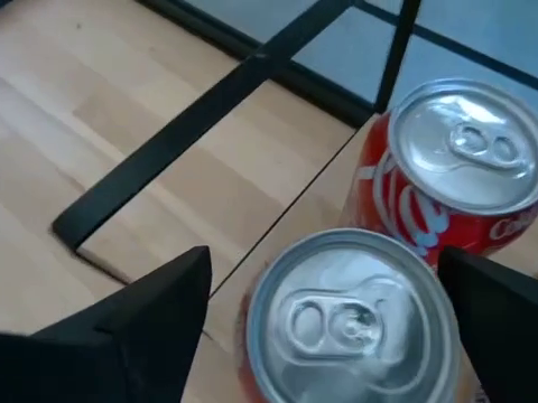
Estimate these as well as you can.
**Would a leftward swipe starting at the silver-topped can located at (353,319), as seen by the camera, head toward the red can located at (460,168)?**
No

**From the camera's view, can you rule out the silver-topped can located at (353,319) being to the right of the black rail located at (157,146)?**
No

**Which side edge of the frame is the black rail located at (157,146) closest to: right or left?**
Left

